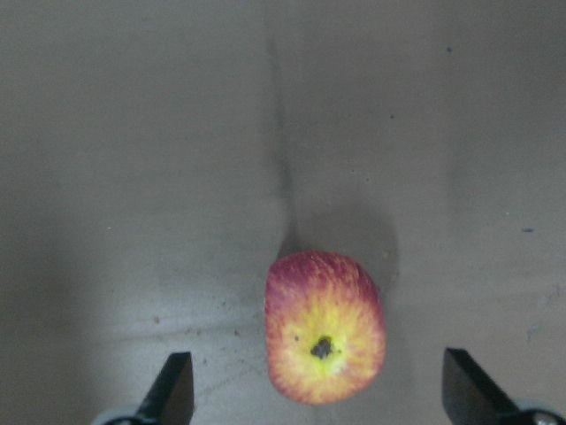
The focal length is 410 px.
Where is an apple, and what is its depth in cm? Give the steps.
Position in the image: (325, 325)
Edges: (322, 252), (329, 402)
Apparent size = √((329 − 322)² + (402 − 252)²) = 150 px
True size ≈ 6.8 cm
Distance from the camera = focal length × true size ÷ apparent size = 410 × 6.8 ÷ 150 = 18.6 cm
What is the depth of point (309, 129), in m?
0.234
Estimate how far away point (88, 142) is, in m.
0.235
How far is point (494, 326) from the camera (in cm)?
24.3
